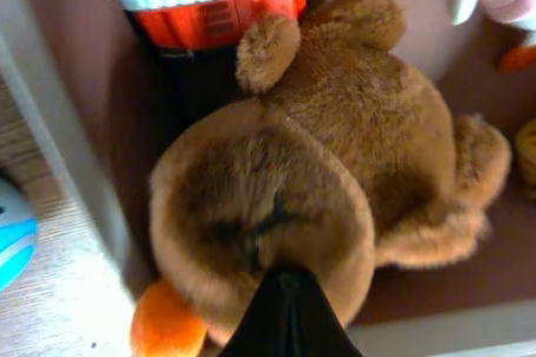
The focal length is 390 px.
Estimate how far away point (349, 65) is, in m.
0.11
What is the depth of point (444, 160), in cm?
11.6
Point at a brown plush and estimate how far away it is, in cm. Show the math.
Pixel: (343, 143)
Endpoints: (179, 287), (431, 84)
Apparent size = √((431 − 179)² + (287 − 84)²) = 324 px
True size ≈ 9.1 cm
Distance = focal length × true size ÷ apparent size = 390 × 9.1 ÷ 324 = 11.0 cm
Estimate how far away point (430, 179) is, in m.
0.11
